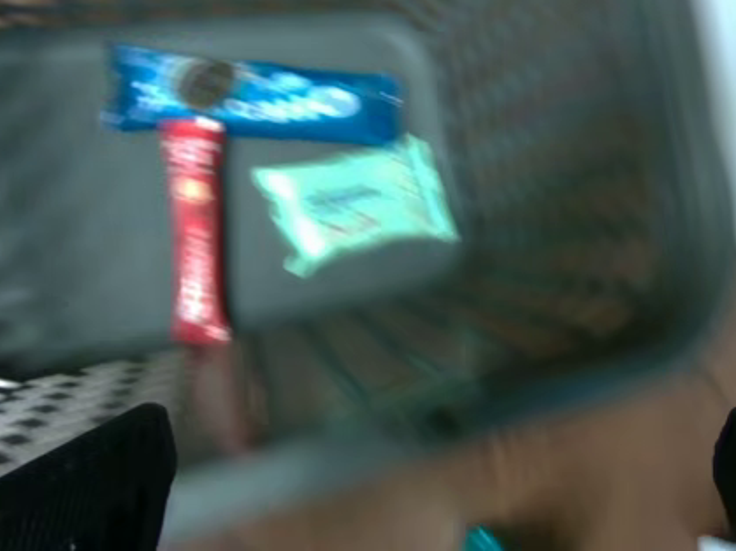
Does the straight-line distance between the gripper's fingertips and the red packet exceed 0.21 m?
yes
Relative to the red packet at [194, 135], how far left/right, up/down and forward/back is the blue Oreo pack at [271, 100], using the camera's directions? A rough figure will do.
0.05 m to the right, 0.03 m up, 0.02 m forward
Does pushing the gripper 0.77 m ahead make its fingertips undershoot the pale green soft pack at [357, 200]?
no
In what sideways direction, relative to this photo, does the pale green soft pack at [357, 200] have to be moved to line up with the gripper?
right
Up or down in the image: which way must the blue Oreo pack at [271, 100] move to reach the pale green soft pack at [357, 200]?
down
